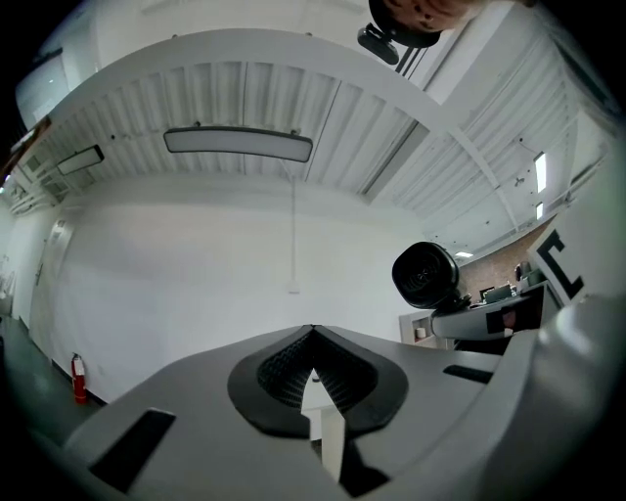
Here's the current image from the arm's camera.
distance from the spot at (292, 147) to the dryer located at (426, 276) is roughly 1.2 metres
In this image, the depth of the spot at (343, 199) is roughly 1.7 metres.
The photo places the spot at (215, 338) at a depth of 0.8 metres.
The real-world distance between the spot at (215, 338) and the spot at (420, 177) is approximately 2.7 metres.
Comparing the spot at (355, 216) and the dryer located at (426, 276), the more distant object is the spot at (355, 216).
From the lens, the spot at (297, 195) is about 1.6 metres away.
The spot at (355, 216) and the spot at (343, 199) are 0.3 metres apart.
